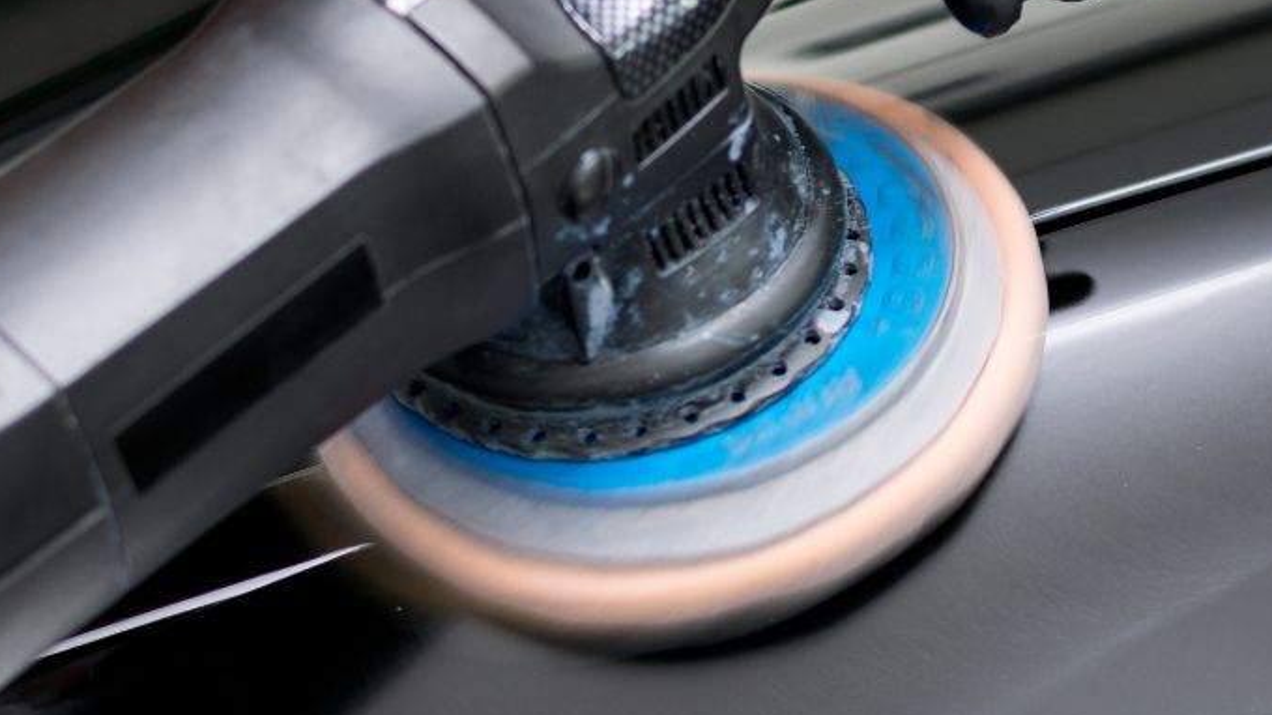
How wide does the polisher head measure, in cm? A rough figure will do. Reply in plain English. 15 cm, roughly.
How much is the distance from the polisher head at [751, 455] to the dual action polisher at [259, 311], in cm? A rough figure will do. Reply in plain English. Looks like 12 cm.
